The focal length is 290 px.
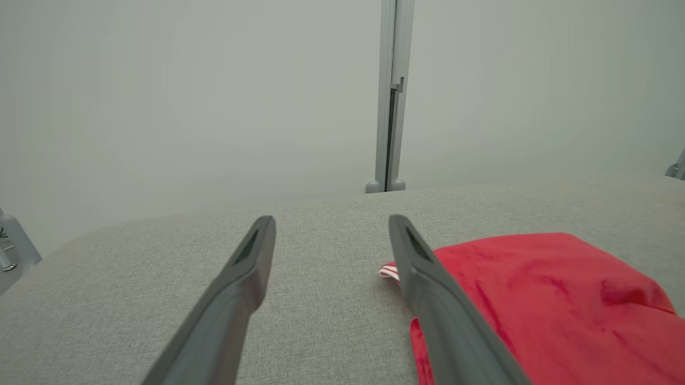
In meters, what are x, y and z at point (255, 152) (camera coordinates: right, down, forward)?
(-0.222, -0.102, 0.733)

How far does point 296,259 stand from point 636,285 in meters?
0.290

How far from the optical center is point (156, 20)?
583 millimetres

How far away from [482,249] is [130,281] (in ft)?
1.166

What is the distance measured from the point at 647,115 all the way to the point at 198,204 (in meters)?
1.337

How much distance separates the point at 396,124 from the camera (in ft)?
2.467

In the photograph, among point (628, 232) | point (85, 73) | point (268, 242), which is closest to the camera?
point (268, 242)

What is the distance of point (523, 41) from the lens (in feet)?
2.273

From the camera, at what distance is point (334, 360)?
0.203m

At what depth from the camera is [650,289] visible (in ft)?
0.662

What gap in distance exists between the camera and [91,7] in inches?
21.83

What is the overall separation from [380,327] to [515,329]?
0.317 feet

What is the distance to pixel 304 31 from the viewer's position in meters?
0.631

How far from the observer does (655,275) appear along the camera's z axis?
0.887 ft

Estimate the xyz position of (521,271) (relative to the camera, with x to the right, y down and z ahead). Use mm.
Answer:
(145, 64, 226)

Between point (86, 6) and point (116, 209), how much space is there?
0.476 m

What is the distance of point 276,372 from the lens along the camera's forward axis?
0.197 m

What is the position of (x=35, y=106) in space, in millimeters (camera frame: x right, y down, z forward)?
(-701, -198, 612)

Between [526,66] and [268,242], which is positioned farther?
[526,66]

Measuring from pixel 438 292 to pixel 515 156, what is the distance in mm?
907

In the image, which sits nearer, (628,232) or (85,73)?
(628,232)

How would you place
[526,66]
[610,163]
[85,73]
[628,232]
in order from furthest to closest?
[610,163] → [526,66] → [85,73] → [628,232]

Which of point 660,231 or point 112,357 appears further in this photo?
point 660,231
